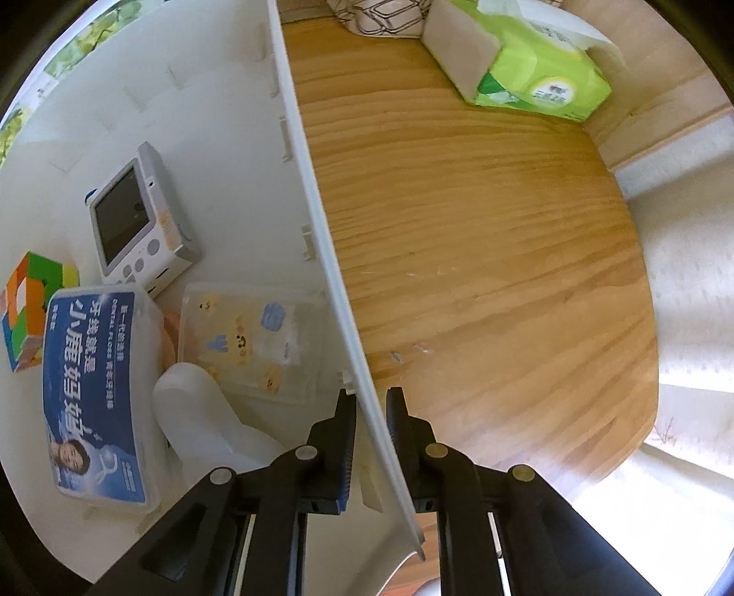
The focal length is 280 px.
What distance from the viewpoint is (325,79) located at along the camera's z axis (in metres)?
0.143
